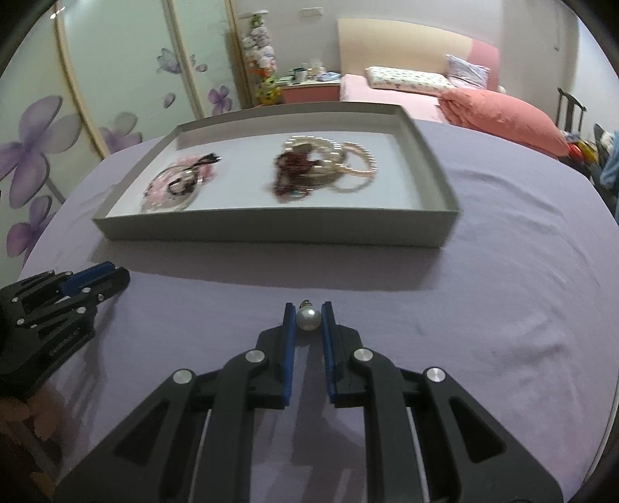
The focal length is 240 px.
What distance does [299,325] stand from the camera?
120 mm

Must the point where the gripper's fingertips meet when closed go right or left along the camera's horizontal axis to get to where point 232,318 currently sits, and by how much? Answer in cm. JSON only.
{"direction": "left", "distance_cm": 4.6}

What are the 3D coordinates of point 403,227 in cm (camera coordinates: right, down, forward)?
(5.6, -1.5, 13.3)

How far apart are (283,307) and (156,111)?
1352 millimetres

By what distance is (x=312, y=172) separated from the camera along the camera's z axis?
0.192 metres

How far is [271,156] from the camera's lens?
23.9 centimetres

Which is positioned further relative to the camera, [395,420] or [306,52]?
[306,52]

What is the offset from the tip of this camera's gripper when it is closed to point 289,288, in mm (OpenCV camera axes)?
(-12, -15, 12)

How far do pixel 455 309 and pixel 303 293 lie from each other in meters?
0.093

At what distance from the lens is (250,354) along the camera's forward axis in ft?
0.245

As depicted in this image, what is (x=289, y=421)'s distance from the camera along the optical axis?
9.5 centimetres

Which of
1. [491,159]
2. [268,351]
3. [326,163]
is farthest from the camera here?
[491,159]

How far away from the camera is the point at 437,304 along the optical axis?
0.404ft

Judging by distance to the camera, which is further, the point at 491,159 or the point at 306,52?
the point at 306,52

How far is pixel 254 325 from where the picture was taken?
0.129 meters

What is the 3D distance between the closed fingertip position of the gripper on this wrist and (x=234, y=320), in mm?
45

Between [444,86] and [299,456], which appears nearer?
[299,456]

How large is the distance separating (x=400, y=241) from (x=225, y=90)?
197.1cm

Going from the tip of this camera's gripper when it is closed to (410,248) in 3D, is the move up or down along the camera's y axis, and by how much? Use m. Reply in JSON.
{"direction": "up", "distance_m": 0.039}

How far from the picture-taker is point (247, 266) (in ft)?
0.505

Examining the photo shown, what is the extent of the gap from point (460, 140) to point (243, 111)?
0.297 metres

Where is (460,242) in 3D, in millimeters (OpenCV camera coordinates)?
(110, -7, 148)

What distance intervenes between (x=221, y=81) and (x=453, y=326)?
6.596 ft

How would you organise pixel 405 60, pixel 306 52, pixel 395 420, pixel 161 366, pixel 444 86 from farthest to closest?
pixel 306 52 → pixel 405 60 → pixel 444 86 → pixel 161 366 → pixel 395 420

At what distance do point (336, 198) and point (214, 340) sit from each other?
5.35 inches

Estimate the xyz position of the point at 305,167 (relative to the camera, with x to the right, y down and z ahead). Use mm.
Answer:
(-2, -70, 188)

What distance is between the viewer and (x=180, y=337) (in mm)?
126
